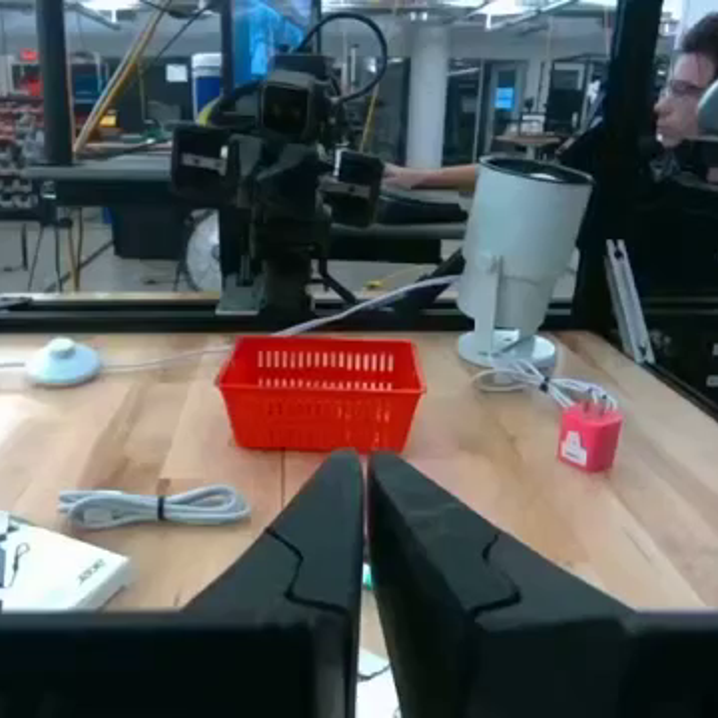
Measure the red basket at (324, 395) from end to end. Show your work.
Actual size ~ 14.8 cm
Edges: (221, 391), (417, 397)
Size in the image = sqrt((417 - 221)**2 + (397 - 391)**2) = 196 px
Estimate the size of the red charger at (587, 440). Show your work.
Actual size ~ 4.8 cm
Edges: (582, 468), (594, 405)
Size in the image = sqrt((594 - 582)**2 + (468 - 405)**2) = 64 px
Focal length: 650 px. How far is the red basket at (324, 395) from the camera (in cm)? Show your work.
Depth = focal length * actual size / size in the image = 650 * 14.8 / 196 = 49.1 cm
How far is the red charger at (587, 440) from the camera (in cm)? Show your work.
Depth = focal length * actual size / size in the image = 650 * 4.8 / 64 = 48.8 cm
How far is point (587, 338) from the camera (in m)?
0.753
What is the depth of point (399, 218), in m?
1.091
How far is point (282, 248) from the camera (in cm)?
73.8
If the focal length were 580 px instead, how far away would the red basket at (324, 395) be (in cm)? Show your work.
Depth = focal length * actual size / size in the image = 580 * 14.8 / 196 = 43.8 cm
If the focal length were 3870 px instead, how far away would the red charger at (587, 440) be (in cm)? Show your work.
Depth = focal length * actual size / size in the image = 3870 * 4.8 / 64 = 290.2 cm
